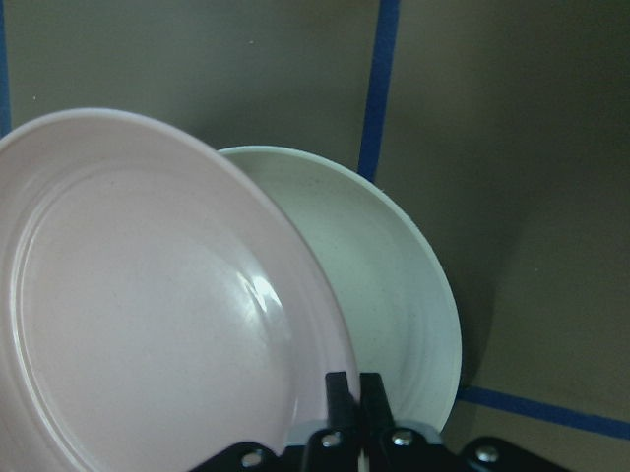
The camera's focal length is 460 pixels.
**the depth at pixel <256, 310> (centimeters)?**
Approximately 19.8 cm.

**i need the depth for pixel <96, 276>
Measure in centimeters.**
Pixel <96, 276> sits about 21.5 cm away.

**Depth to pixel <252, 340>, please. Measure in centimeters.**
20.0 cm, roughly.

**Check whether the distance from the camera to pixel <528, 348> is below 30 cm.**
Yes

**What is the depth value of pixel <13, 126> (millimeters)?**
Around 297 mm.

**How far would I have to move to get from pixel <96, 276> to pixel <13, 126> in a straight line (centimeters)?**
Roughly 15.6 cm.

